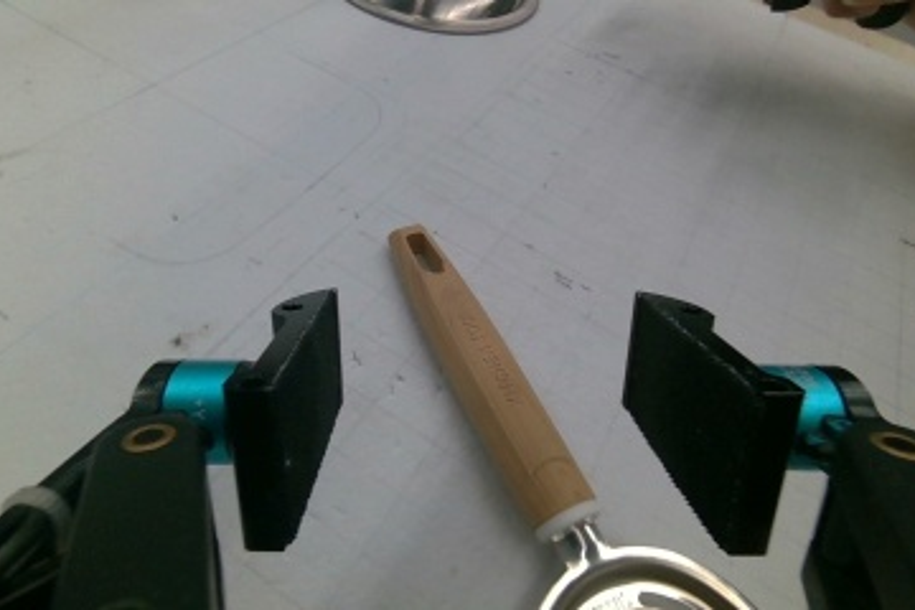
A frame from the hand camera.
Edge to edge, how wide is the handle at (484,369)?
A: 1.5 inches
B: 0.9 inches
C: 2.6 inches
B
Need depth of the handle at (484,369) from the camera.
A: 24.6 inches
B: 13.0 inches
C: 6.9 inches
C
